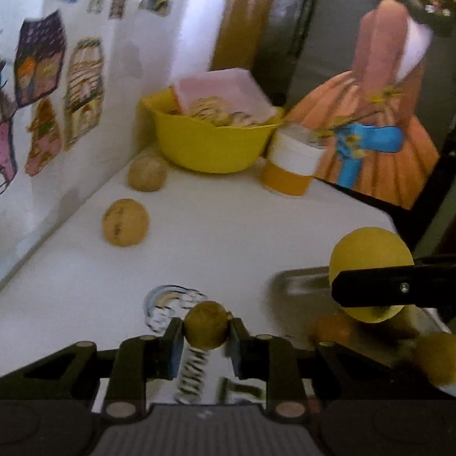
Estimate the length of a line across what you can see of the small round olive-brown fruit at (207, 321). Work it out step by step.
Actual span ~ 2.5 cm
Opposite edges: (199, 349), (213, 301)
Span in the image = sqrt((213 - 199)**2 + (349 - 301)**2) = 50 px
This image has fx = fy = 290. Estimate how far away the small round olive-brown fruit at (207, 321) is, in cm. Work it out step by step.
Distance from the camera = focal length * actual span / span in the image = 290 * 2.5 / 50 = 14.5 cm
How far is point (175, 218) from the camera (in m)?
0.324
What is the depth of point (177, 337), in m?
0.124
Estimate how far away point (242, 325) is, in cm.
13.1
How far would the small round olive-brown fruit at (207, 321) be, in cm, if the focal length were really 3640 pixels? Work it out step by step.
Distance from the camera = focal length * actual span / span in the image = 3640 * 2.5 / 50 = 182.0 cm
